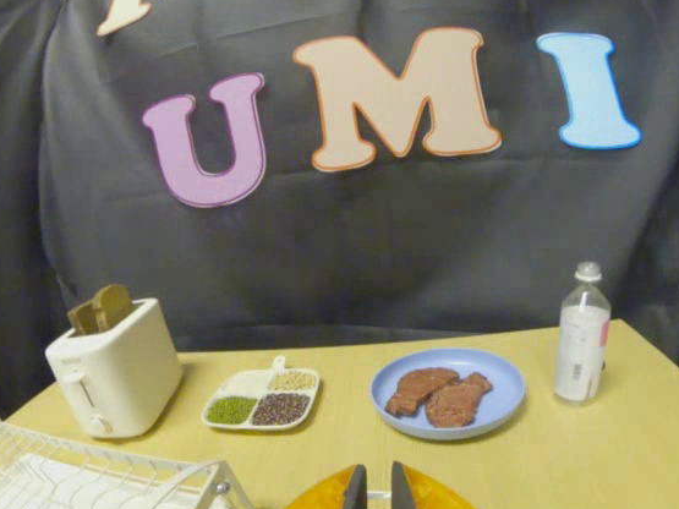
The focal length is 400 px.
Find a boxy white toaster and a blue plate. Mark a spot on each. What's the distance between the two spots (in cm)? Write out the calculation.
Boxy white toaster: at (114, 366), depth: about 44.9 cm
Blue plate: at (463, 360), depth: about 57.6 cm
Offset in the image plane: about 47.6 cm
Depth offset = 57.6 - 44.9 = 12.7 cm
Total distance = sqrt(offset in the image plane^2 + depth offset^2) = sqrt(47.6^2 + 12.7^2) = 49.3 cm
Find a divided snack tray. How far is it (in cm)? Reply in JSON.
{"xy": [245, 384], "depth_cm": 58.8}
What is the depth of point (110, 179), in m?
0.74
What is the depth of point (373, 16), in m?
0.58
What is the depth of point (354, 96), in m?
0.65
